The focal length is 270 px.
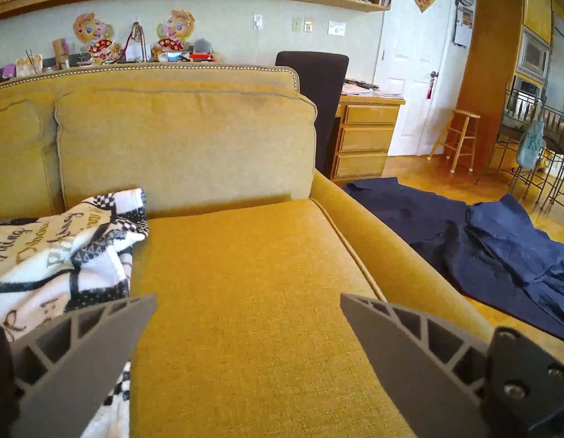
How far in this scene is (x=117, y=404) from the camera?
203 mm

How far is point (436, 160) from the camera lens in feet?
10.11

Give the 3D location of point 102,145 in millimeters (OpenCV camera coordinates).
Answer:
(-390, -164, 534)

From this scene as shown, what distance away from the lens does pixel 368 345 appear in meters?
0.09

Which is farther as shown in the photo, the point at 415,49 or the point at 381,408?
the point at 415,49

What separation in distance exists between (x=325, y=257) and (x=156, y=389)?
0.30 meters

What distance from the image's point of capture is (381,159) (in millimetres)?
2238

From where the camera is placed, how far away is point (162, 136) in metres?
0.57

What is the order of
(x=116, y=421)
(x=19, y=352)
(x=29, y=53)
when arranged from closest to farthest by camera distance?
1. (x=19, y=352)
2. (x=116, y=421)
3. (x=29, y=53)

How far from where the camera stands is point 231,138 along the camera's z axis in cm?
62.1

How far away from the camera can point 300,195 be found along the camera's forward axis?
737mm

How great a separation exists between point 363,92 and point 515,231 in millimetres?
1512

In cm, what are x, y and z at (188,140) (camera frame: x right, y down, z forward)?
(-20.7, -17.8, 58.6)

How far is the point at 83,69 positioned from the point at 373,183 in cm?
209.2

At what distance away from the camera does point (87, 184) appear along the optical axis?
1.783 feet

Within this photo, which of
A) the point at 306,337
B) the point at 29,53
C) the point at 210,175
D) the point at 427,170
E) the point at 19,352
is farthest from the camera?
the point at 427,170

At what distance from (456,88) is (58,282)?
3693 millimetres

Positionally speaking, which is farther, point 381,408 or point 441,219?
point 441,219

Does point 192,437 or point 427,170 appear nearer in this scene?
point 192,437

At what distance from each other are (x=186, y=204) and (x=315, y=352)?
1.425ft

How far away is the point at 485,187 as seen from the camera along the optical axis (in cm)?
262.1

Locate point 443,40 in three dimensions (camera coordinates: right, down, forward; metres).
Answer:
(1.647, -1.773, 2.484)

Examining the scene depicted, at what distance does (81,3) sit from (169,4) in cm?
61.7
